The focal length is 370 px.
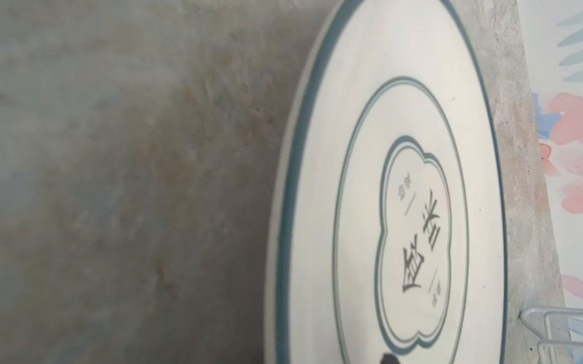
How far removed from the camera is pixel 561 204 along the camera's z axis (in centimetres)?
37.2

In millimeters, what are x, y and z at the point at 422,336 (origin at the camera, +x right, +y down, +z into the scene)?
(50, 55, 139)

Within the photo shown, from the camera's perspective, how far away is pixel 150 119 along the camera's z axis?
0.259 ft

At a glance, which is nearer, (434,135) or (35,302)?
(35,302)

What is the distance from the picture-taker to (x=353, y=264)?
4.22 inches

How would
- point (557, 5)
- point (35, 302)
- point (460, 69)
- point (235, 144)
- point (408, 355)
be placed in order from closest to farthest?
point (35, 302)
point (235, 144)
point (408, 355)
point (460, 69)
point (557, 5)

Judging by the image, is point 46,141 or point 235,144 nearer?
point 46,141

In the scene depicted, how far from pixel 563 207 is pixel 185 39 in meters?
0.43

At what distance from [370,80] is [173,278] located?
73mm

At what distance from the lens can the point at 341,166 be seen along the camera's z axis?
10.2cm

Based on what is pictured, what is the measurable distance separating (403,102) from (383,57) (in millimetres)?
20

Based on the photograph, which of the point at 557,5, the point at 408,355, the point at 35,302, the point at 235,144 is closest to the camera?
the point at 35,302

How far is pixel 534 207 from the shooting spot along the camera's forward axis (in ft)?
0.98

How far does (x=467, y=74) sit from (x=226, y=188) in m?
0.13

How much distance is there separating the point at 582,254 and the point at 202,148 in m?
0.47

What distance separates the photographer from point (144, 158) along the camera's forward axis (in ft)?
0.26

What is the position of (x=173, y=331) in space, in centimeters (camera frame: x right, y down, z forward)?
(-2.4, 2.9, 8.3)

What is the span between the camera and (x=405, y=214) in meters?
0.13

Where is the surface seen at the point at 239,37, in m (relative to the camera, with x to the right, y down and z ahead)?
(-0.012, -0.033, 0.092)

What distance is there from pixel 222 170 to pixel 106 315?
3.4cm

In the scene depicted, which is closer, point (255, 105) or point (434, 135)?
point (255, 105)

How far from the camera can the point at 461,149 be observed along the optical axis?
0.544ft

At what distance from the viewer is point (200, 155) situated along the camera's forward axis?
0.09 meters
